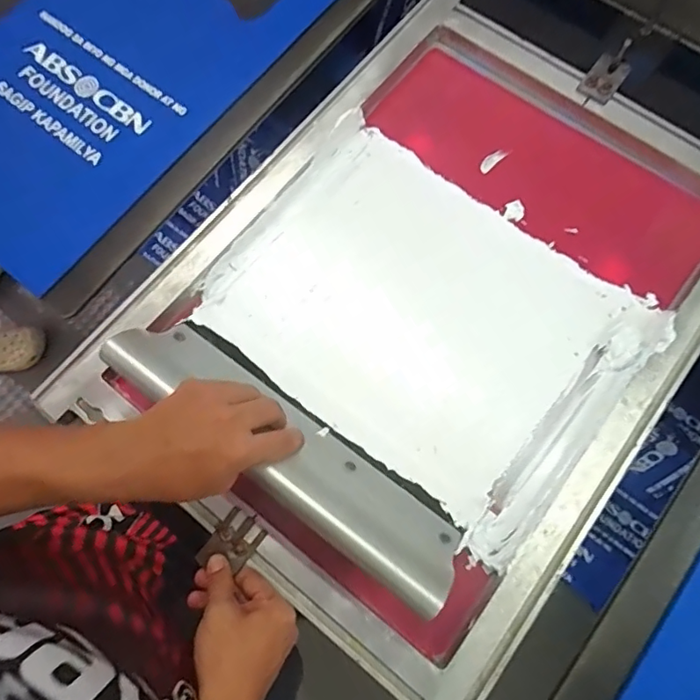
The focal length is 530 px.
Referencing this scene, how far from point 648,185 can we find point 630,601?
0.43m

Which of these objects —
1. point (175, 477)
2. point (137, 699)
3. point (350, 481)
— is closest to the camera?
point (137, 699)

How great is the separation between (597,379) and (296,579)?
0.35m

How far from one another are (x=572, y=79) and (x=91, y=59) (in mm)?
598

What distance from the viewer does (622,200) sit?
58.8cm

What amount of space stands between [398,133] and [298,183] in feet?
0.46

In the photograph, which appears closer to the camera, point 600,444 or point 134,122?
point 600,444

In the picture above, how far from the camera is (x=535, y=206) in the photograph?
1.941 feet

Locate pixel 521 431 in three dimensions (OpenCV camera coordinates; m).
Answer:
(0.171, 0.081, 0.522)

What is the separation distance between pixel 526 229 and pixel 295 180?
263 millimetres

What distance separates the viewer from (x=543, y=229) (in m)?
0.58

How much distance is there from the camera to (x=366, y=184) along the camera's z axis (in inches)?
23.60

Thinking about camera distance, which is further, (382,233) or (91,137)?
(91,137)

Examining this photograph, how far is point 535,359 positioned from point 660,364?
11.5 centimetres

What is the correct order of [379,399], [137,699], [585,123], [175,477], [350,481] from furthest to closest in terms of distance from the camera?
1. [585,123]
2. [379,399]
3. [350,481]
4. [175,477]
5. [137,699]

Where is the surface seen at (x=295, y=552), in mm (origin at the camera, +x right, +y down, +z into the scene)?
(-48, 180, 467)

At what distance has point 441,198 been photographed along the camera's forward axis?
23.59 inches

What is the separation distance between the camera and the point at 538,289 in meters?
0.57

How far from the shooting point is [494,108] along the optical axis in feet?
2.06

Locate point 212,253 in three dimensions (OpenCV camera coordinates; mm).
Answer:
(-145, -101, 554)

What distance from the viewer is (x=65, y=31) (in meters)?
0.68

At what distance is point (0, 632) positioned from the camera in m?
0.28

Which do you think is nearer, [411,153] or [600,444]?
[600,444]
